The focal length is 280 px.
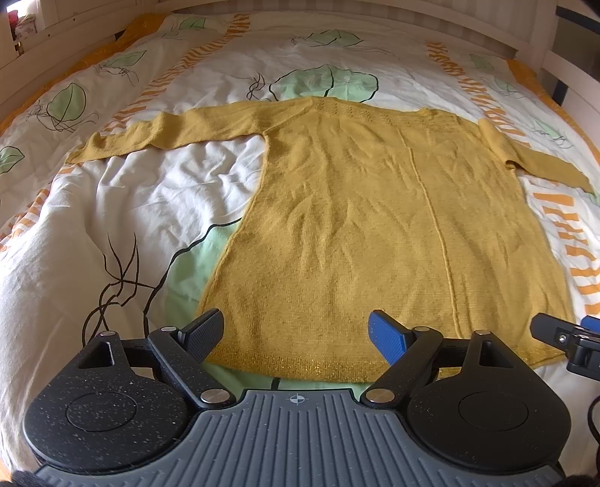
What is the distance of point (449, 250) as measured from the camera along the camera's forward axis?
225 mm

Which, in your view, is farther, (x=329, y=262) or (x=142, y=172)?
(x=142, y=172)

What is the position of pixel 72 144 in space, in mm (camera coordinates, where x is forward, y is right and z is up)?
(404, -458, 219)

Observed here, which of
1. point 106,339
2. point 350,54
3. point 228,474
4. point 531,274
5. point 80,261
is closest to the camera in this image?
point 228,474

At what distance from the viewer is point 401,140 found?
1.192ft

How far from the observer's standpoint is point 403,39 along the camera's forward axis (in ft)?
2.760

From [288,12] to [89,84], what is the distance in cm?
88.9

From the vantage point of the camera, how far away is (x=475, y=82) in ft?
1.999

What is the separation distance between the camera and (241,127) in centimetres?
36.9

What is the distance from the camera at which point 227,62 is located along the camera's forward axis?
0.631 m

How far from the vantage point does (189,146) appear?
36.4 cm

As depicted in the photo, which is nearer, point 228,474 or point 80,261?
point 228,474

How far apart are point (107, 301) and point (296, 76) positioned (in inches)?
23.58

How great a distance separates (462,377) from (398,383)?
19 mm

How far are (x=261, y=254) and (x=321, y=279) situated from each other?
54 millimetres

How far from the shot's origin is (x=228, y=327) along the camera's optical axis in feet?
0.622

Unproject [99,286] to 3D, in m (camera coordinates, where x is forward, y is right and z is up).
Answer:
(0.191, -0.165, -0.030)

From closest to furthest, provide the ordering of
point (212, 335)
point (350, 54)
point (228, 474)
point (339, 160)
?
point (228, 474)
point (212, 335)
point (339, 160)
point (350, 54)

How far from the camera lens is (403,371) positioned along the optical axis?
7.0 centimetres

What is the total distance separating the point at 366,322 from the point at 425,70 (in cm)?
80.9

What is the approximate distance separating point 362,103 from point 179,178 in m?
0.343

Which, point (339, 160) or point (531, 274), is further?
point (339, 160)

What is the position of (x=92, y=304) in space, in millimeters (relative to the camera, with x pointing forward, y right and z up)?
(172, -159, -42)
